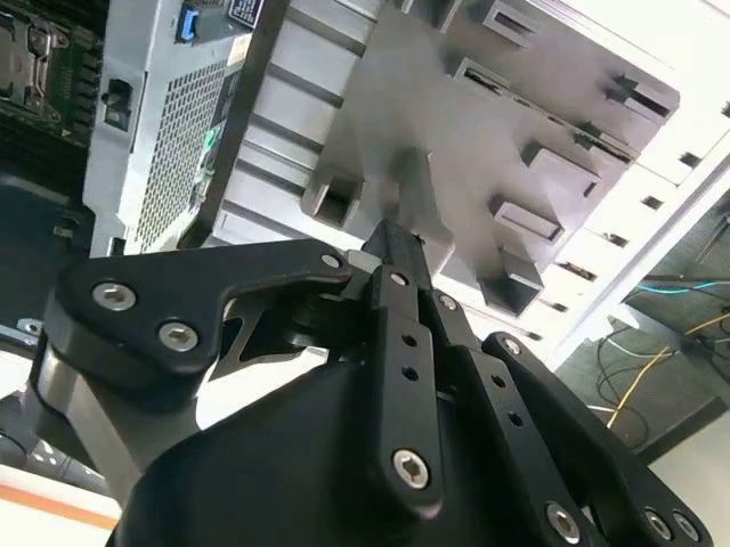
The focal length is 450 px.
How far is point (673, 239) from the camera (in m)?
0.380
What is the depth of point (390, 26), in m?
0.304
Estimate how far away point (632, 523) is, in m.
0.080
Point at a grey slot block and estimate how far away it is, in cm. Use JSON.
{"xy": [508, 293], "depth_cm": 39.3}
